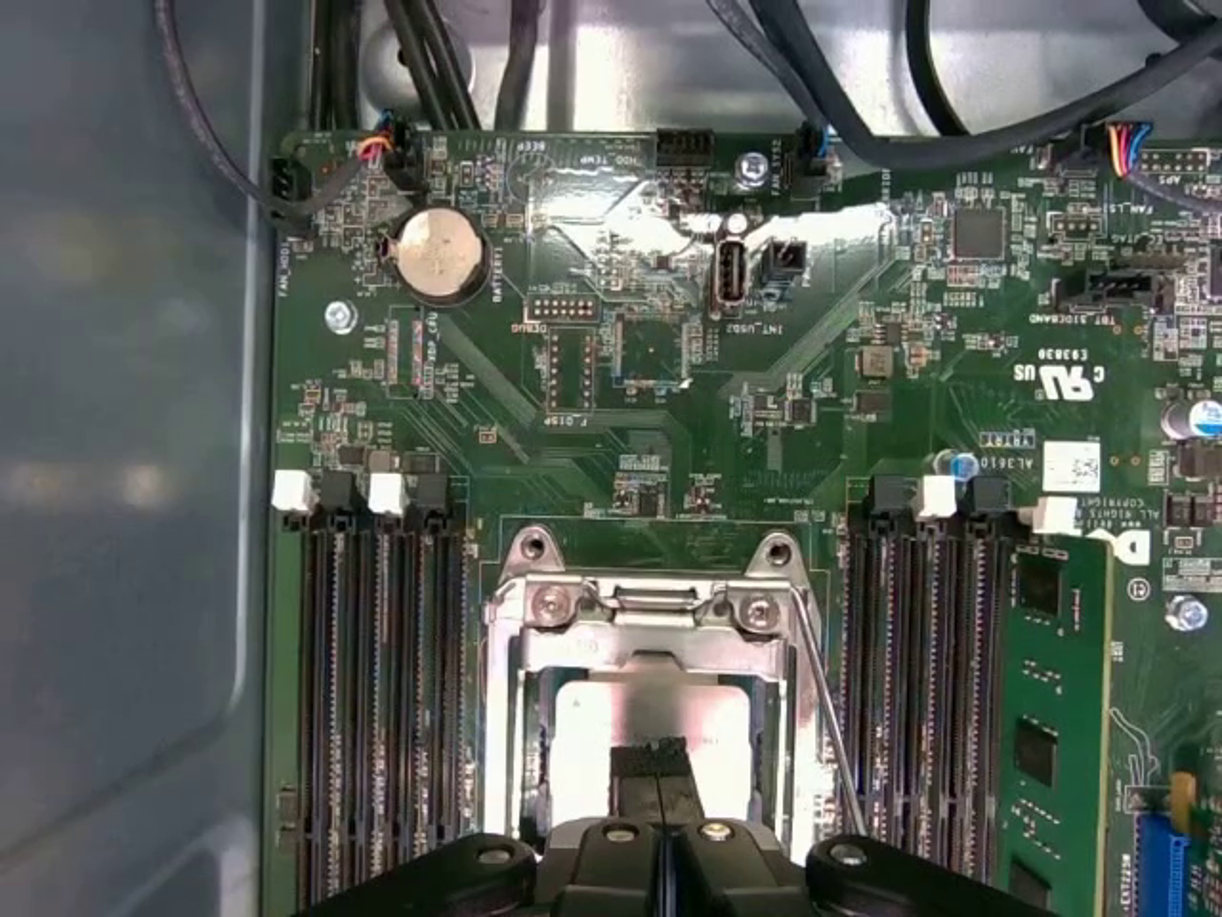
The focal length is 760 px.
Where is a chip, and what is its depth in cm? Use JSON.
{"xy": [978, 228], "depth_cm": 17.1}
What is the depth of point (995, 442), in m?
0.171
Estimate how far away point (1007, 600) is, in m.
0.164
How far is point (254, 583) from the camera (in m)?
0.172
